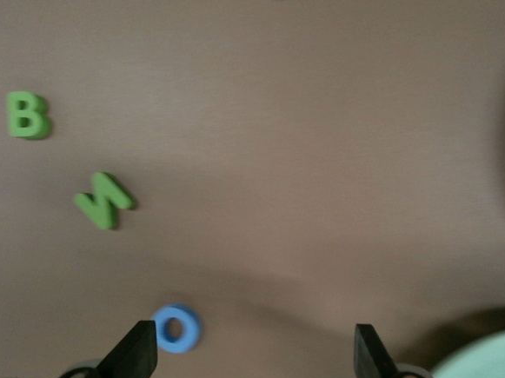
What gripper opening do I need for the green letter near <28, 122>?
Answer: 2.5 cm
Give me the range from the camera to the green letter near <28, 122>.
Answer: 23.7 cm
